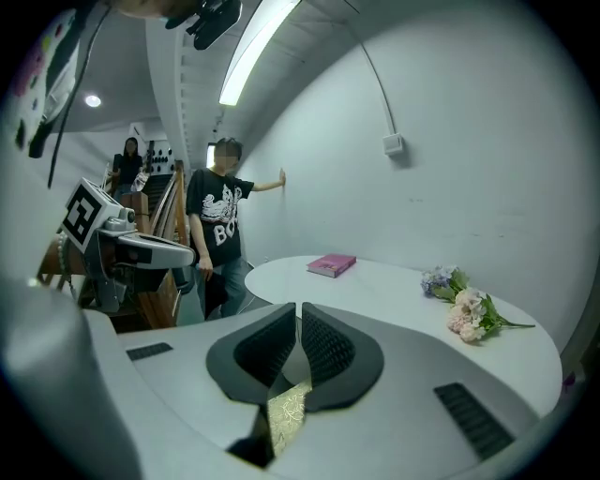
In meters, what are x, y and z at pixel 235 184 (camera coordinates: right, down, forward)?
(-0.511, -0.419, 1.025)

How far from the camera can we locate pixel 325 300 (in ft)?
1.398

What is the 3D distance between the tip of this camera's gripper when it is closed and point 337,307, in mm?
334

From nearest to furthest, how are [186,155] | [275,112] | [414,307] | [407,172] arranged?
[414,307], [407,172], [275,112], [186,155]

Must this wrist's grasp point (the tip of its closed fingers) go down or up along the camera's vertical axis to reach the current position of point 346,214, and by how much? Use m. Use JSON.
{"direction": "up", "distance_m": 0.192}

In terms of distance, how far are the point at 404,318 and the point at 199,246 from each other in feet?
3.157

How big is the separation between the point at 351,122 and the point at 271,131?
46.36 inches

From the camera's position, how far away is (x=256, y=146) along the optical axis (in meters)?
1.882

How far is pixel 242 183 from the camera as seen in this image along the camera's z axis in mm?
1089

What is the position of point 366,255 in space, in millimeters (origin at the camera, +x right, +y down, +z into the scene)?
(367, 102, 748)

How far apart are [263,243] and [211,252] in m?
1.159

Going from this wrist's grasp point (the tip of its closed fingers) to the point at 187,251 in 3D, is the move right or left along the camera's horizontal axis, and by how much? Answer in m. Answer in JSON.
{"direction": "left", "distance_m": 0.138}

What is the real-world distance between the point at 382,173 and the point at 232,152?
36.67 inches

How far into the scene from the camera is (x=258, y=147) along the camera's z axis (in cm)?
182.3

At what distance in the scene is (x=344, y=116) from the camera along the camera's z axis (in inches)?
27.26

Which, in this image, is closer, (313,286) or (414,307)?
(414,307)

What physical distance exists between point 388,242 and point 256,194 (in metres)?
1.902

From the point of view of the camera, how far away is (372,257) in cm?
71.6

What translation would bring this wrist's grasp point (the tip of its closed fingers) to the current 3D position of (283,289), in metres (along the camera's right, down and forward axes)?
(-0.058, 0.146, 0.415)

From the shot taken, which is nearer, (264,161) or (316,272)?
(316,272)

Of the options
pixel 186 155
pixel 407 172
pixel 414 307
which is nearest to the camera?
pixel 414 307

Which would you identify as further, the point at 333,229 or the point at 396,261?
the point at 333,229

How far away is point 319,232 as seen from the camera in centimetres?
103.9

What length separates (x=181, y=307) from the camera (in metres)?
1.377

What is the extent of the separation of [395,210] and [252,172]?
2.148 m

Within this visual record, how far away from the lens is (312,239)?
1.112 metres

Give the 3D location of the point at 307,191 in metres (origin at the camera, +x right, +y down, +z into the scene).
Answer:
(0.059, -0.358, 1.083)
